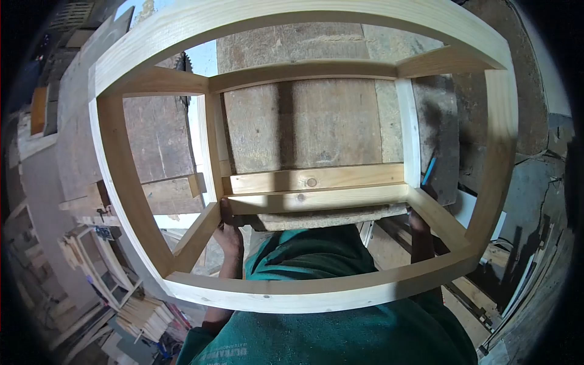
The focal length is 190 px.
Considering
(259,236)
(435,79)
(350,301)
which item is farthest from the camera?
(259,236)

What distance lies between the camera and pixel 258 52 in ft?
1.047

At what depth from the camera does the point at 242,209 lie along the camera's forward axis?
0.377 metres

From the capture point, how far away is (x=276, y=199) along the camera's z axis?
14.44 inches

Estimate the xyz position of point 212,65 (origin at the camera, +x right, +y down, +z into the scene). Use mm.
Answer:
(-173, -260, 325)

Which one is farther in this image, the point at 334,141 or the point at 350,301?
the point at 334,141

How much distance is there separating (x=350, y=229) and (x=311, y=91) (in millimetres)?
363

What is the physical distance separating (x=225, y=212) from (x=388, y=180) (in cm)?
34.4

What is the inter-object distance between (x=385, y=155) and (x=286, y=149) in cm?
21.2

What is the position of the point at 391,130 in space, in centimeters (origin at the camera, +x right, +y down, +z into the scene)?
(21.5, -11.7, 35.7)

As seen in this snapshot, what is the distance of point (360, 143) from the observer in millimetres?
365

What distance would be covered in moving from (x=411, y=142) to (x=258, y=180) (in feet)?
1.036

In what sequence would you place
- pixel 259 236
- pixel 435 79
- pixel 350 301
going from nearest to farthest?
pixel 350 301 < pixel 435 79 < pixel 259 236

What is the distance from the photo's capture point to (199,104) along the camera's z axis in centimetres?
31.1

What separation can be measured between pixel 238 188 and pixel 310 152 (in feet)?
0.541

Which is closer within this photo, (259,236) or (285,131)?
(285,131)

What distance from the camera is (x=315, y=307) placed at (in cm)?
16.1

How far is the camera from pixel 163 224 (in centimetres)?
42.6

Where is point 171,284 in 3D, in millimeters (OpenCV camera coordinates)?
(-140, 116, 166)

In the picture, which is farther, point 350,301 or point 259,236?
point 259,236

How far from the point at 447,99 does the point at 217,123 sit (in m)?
0.552

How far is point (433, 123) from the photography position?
340mm

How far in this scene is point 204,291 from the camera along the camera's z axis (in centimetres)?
16.2
